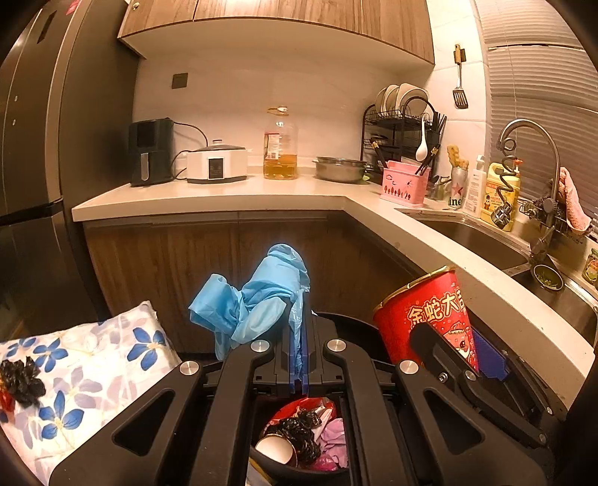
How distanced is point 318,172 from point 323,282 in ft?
1.79

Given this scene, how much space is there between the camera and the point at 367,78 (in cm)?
107.9

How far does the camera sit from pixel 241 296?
116 mm

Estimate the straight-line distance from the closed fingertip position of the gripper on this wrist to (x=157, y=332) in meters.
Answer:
0.36

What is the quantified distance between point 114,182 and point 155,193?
0.42 meters

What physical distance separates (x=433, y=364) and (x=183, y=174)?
1.20 m

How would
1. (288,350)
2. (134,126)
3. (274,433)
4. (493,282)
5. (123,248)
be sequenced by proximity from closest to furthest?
(288,350), (493,282), (274,433), (123,248), (134,126)

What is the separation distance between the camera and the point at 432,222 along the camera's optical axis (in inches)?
26.55

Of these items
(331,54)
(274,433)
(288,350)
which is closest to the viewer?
(288,350)

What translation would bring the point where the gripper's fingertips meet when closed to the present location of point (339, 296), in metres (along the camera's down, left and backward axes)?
(0.164, -0.161, -0.731)

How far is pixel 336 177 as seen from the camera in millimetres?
1052

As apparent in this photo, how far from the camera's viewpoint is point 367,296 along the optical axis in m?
0.65

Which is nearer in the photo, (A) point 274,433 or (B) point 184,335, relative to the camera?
(A) point 274,433

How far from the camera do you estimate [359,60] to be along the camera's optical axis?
1.00 m

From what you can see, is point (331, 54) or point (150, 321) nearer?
point (150, 321)

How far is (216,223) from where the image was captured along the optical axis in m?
0.69

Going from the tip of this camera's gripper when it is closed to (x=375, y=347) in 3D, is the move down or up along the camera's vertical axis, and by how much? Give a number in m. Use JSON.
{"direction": "down", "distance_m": 0.113}

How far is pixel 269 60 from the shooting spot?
94.7 cm

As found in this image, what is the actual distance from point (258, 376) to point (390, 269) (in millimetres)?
521

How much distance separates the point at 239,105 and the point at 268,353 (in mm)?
1250

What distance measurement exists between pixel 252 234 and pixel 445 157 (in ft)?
3.10

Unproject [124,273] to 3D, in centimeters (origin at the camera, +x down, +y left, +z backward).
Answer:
(10.8, 64.3, -67.6)

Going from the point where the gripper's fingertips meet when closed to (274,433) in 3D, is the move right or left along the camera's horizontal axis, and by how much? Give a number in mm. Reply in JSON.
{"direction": "left", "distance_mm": 40}

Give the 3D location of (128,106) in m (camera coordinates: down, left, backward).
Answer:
(-0.723, 0.885, -0.798)

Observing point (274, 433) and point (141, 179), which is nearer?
point (274, 433)

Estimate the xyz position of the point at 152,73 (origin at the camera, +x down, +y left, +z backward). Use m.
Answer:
(-0.941, 0.795, -0.810)

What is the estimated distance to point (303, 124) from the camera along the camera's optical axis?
44.76 inches
